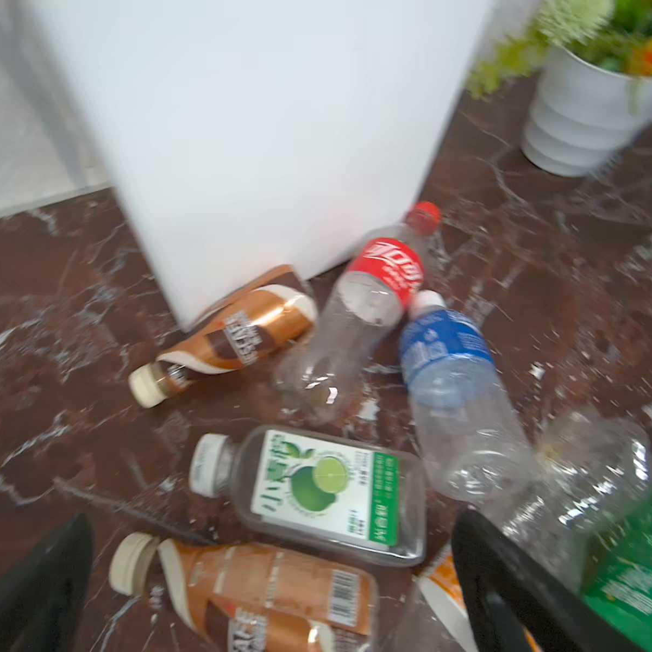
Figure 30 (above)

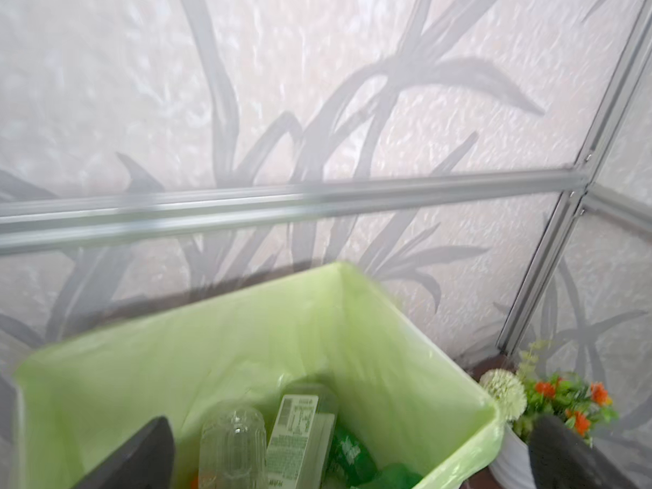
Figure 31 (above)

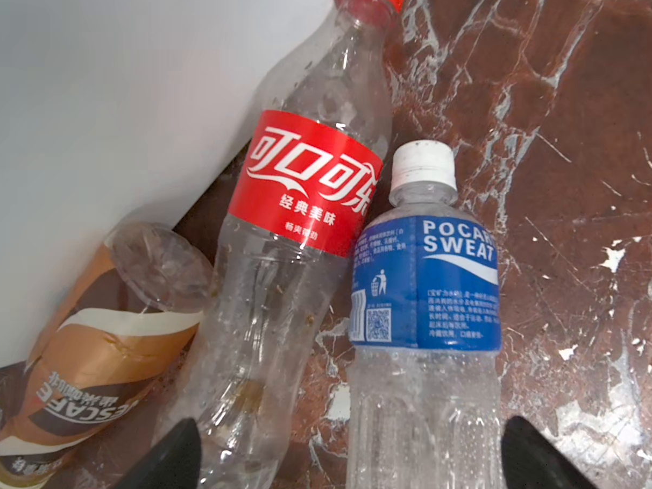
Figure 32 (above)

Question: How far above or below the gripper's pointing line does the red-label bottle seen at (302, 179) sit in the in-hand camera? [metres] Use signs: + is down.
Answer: -0.040

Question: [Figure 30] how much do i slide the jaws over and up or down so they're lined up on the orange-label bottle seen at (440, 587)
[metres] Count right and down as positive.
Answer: +0.101, +0.141

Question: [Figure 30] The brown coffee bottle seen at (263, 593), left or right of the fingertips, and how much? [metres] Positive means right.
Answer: -0.004

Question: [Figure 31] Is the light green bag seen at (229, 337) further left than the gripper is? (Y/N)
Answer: Y.

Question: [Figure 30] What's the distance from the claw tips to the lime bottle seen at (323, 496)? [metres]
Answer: 0.161

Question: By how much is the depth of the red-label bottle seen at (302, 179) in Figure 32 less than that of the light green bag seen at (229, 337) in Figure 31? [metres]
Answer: 0.209

